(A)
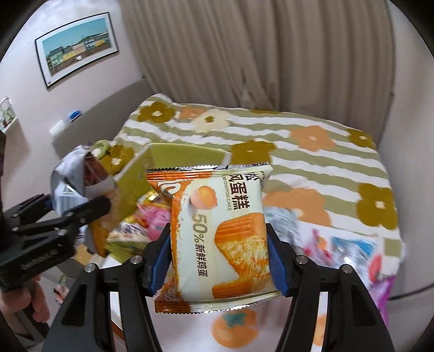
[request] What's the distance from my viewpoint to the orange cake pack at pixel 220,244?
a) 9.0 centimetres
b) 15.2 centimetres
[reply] a) 9.0 centimetres
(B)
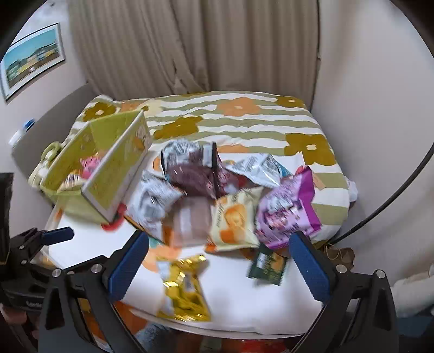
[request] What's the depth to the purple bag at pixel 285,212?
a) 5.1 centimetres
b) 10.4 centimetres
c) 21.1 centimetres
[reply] c) 21.1 centimetres
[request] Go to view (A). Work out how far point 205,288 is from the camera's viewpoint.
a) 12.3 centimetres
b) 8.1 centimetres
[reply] b) 8.1 centimetres
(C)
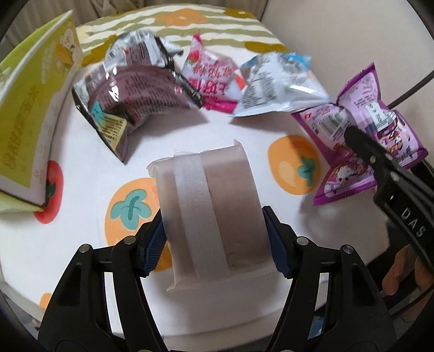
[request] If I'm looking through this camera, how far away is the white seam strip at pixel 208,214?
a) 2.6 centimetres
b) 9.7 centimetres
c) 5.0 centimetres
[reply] b) 9.7 centimetres
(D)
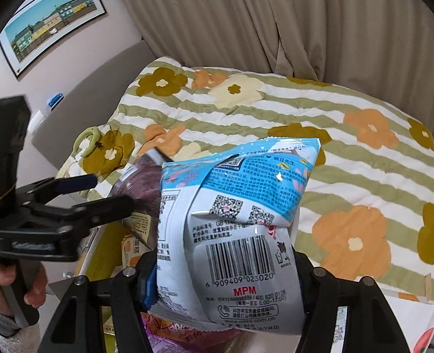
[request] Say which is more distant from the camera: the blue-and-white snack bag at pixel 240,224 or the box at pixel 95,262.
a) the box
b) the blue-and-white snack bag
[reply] a) the box
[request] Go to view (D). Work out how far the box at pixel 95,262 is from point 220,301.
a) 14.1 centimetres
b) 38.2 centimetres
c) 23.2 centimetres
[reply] c) 23.2 centimetres
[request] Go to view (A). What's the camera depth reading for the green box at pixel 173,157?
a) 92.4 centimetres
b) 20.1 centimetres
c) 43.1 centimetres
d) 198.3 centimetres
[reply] c) 43.1 centimetres
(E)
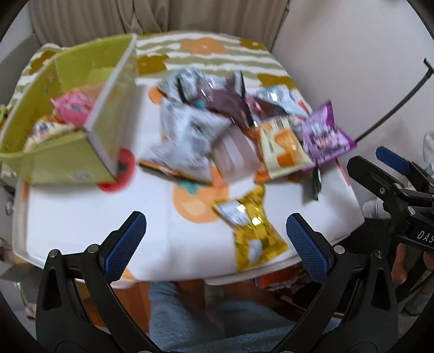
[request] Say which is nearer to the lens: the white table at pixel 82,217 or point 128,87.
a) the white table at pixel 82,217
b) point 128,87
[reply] a) the white table at pixel 82,217
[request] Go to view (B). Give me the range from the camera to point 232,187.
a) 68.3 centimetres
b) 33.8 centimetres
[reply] b) 33.8 centimetres
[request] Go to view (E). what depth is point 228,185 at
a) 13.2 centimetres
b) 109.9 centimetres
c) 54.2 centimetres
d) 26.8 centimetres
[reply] d) 26.8 centimetres
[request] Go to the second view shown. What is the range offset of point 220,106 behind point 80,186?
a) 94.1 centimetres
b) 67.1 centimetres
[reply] b) 67.1 centimetres
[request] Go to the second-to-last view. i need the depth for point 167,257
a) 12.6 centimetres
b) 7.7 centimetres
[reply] b) 7.7 centimetres
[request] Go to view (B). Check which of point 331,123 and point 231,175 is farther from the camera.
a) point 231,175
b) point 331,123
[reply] b) point 331,123
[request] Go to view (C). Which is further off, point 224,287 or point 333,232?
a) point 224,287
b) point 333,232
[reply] b) point 333,232
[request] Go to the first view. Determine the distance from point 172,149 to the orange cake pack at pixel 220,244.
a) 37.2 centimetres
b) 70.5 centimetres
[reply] a) 37.2 centimetres
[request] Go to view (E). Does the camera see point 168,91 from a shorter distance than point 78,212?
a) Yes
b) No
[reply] b) No
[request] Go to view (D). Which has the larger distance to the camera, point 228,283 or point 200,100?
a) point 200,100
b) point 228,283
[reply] a) point 200,100
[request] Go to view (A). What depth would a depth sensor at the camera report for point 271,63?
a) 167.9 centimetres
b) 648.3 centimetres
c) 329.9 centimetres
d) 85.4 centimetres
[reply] d) 85.4 centimetres
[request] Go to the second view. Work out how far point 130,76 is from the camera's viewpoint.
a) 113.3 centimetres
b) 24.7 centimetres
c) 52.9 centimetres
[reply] a) 113.3 centimetres
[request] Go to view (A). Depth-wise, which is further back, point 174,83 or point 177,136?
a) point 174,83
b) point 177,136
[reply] a) point 174,83
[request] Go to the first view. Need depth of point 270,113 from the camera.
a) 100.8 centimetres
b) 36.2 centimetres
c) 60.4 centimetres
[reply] a) 100.8 centimetres
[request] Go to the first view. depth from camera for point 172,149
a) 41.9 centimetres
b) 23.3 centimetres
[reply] a) 41.9 centimetres
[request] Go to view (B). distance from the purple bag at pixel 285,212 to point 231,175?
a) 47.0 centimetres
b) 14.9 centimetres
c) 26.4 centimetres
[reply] b) 14.9 centimetres
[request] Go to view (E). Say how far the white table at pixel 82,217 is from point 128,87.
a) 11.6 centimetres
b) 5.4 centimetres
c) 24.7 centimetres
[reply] c) 24.7 centimetres
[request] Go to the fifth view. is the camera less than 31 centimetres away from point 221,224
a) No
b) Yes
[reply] b) Yes
